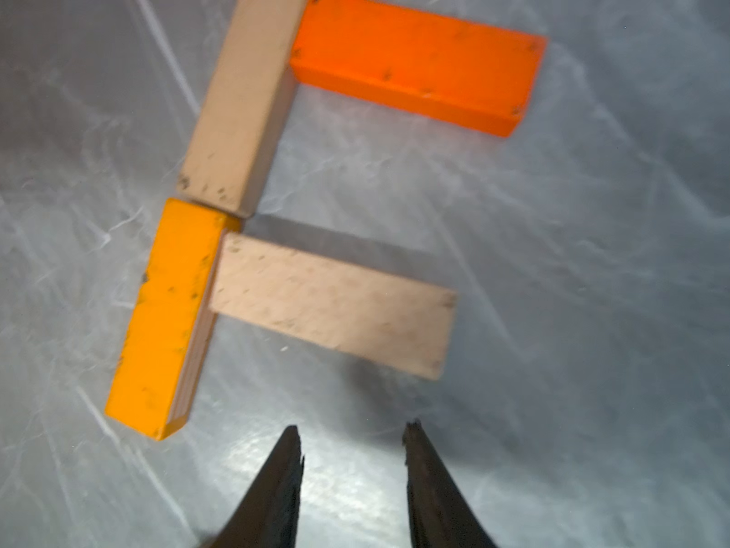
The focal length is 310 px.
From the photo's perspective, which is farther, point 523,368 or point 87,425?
point 87,425

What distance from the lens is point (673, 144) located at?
0.112m

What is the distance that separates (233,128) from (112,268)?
0.285ft

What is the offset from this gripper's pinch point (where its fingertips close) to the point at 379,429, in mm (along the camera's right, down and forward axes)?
(8, 7, 24)

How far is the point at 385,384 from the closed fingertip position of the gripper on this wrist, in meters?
0.028

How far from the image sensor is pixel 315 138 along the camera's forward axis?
129 mm

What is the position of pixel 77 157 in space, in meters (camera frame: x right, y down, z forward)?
(-0.141, -0.053, 0.144)

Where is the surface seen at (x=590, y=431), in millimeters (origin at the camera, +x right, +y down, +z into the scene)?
(79, 52, 112)

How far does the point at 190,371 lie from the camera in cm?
12.3

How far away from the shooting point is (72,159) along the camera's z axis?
14.5 cm

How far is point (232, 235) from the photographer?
11.6 centimetres

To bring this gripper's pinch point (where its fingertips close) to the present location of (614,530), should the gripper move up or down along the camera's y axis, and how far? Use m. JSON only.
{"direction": "down", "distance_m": 0.033}

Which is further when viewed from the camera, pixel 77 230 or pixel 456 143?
pixel 77 230

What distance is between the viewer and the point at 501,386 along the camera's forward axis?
11.6 centimetres

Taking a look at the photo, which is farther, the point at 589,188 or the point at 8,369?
the point at 8,369

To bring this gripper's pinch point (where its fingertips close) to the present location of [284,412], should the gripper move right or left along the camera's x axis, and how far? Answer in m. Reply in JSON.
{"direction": "left", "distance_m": 0.030}

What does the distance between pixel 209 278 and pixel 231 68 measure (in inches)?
3.09

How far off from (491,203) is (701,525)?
12.1cm

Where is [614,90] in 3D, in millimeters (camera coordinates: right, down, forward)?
(92, -63, 115)

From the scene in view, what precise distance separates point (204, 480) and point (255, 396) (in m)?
0.040

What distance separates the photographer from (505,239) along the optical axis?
0.118m

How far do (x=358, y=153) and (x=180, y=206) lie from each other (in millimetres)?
75

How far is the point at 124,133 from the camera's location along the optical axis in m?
0.141

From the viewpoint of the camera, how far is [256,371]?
0.128m

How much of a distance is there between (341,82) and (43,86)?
0.159 metres
